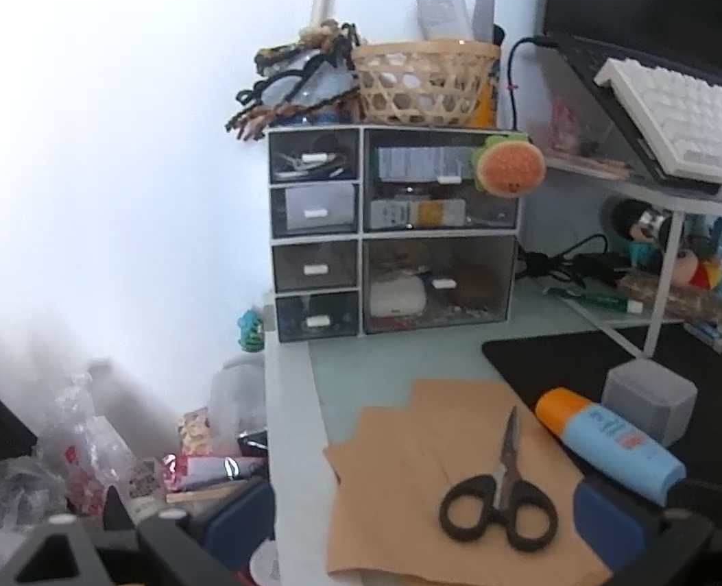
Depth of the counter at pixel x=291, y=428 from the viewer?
Somewhere near 33.4cm.
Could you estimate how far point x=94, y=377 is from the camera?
Roughly 59.4cm.
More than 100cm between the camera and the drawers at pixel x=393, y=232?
no
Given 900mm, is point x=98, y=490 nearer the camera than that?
yes
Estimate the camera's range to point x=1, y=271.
It's about 52.3cm away.
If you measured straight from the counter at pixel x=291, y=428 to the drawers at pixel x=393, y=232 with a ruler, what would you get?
The distance is about 19.3cm.
